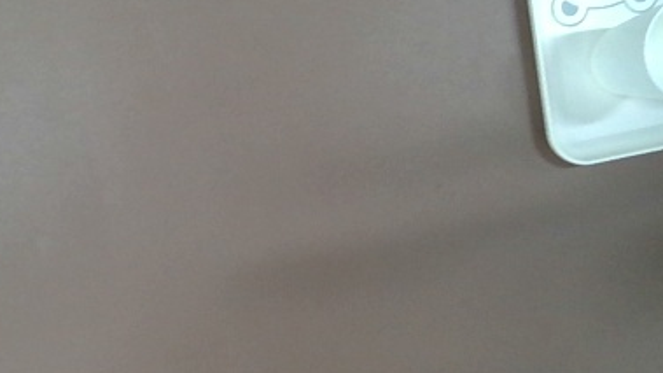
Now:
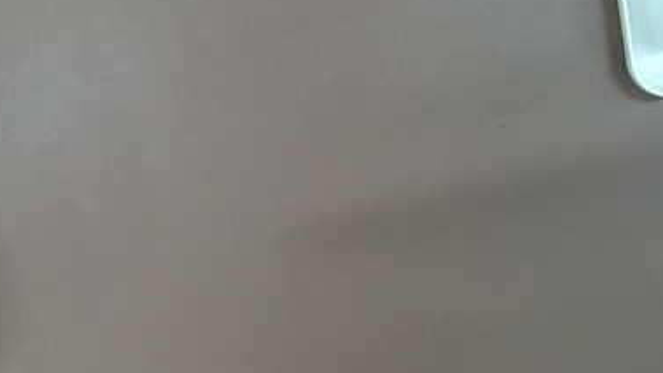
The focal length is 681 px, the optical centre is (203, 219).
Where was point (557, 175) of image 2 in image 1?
[486, 232]
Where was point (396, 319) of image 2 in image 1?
[339, 364]
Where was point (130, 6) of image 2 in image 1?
[96, 57]
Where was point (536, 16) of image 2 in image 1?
[468, 87]
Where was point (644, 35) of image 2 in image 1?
[560, 109]
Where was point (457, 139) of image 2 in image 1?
[397, 195]
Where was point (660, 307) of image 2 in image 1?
[576, 355]
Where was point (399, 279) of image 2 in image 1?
[343, 325]
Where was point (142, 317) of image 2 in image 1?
[94, 359]
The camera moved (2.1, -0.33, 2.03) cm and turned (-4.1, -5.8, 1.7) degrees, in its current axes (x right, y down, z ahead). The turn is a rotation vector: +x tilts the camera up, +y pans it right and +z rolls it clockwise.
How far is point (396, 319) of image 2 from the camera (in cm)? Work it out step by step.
Match in image 1: (339, 364)
Lens distortion: small
Corrected for the turn = (339, 364) rotated by (4.1, 5.8, -1.7) degrees = (414, 312)
Shift in x = 414 - 396 = 18 px
Pixels from centre = 414 - 203 = 211 px
Depth = (focal length * move right - pixels from centre * move ahead) / shift = (681 * 2.1 - 211 * 2.03) / 18 = (1430.1 - 428.33) / 18 = 1001.77 / 18 = 55.7 cm
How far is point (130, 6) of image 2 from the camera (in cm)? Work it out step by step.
Match in image 1: (96, 57)
Lens distortion: small
Corrected for the turn = (96, 57) rotated by (4.1, 5.8, -1.7) degrees = (159, 9)
Shift in x = 159 - 130 = 29 px
Pixels from centre = 159 - 203 = -44 px
Depth = (focal length * move right - pixels from centre * move ahead) / shift = (681 * 2.1 - (-44) * 2.03) / 29 = (1430.1 - (-89.32)) / 29 = 1519.42 / 29 = 52.4 cm
